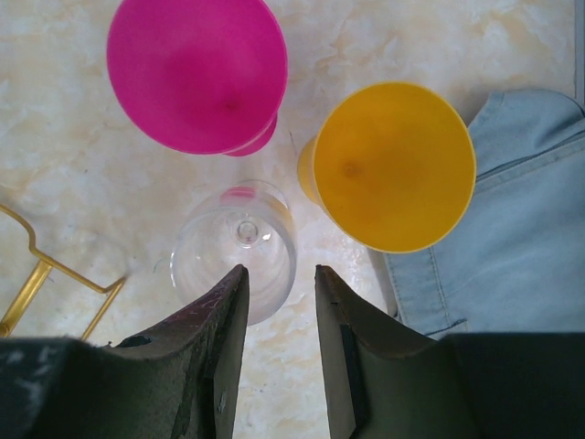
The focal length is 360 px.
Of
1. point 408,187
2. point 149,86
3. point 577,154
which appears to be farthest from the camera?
point 577,154

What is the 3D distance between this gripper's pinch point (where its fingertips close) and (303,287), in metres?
0.210

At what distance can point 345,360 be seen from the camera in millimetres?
77

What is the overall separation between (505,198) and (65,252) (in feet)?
1.326

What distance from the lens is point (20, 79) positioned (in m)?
0.313

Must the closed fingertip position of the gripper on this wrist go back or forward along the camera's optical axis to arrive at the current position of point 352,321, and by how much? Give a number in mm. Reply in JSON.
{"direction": "back", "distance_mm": 62}

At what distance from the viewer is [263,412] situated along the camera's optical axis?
37.0cm

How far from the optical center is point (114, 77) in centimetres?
16.5

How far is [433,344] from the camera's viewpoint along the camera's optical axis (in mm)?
40

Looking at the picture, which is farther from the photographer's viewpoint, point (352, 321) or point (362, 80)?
point (362, 80)

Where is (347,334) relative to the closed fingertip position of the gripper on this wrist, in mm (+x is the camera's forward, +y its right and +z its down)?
(-69, 16, 5)

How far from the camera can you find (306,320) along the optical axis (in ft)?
1.175

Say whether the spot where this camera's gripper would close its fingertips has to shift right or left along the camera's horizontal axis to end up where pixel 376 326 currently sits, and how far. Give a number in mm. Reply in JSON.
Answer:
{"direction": "right", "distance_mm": 23}

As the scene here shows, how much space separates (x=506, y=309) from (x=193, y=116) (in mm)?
333

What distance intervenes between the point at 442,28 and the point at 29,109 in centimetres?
38.1

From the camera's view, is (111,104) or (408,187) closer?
(408,187)

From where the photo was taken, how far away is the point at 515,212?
0.319m

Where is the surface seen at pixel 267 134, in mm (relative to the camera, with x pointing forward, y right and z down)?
(327, -23, -80)

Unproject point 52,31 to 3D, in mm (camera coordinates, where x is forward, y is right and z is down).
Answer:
(309, -209, -166)

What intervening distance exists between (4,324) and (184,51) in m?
0.267

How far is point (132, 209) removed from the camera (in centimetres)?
33.4

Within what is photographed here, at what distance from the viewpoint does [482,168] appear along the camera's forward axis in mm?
312

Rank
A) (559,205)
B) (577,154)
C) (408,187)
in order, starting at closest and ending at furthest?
1. (408,187)
2. (577,154)
3. (559,205)

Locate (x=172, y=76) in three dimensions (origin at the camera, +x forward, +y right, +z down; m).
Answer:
(0.218, -0.073, -0.089)

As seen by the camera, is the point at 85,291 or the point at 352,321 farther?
the point at 85,291

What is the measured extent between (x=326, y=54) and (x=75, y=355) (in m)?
0.338

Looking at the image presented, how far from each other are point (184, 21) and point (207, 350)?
0.182 meters
